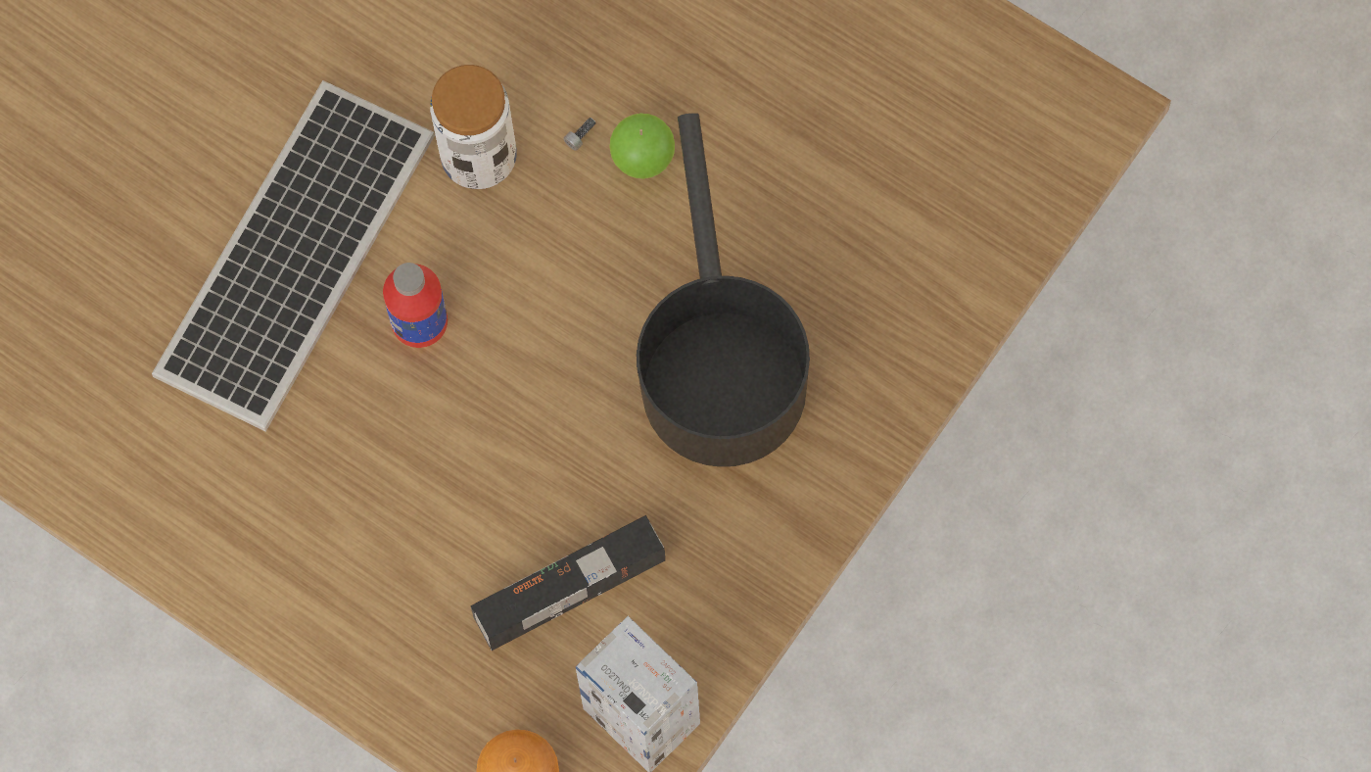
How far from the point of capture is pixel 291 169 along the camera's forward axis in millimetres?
3958

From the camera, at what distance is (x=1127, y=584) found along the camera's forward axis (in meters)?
4.752

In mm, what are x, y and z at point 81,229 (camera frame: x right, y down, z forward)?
(-616, -159, 3957)

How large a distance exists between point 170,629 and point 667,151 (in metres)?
1.170

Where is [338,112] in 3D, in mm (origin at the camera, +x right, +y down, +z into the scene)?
(-356, -281, 3976)

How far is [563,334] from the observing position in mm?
3908

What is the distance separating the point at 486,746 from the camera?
3.716 meters

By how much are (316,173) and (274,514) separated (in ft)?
1.185

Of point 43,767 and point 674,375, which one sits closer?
point 674,375

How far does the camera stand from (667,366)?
3.890 metres

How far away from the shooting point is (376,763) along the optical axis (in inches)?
185.00

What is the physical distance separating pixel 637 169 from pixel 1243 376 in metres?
1.200

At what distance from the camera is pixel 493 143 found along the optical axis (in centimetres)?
386.1

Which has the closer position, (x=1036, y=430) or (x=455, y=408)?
(x=455, y=408)

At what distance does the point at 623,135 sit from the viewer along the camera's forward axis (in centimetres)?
391.6

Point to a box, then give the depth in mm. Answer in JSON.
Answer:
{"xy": [568, 583], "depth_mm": 3775}

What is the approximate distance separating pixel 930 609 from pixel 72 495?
50.39 inches
